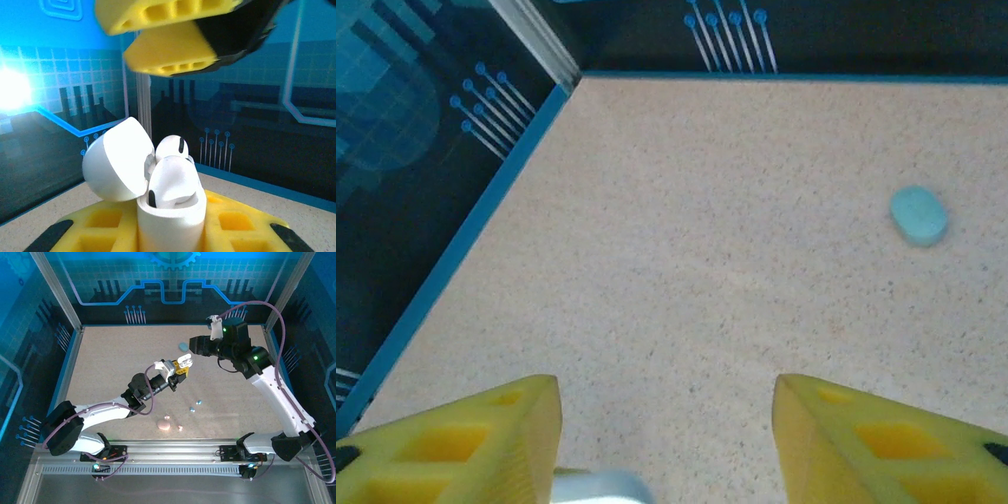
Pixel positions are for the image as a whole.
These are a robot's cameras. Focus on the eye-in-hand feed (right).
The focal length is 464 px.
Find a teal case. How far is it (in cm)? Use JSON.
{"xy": [917, 217], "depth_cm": 43.6}
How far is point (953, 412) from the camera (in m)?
0.368
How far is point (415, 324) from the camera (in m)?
0.720
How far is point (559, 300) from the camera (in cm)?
61.2
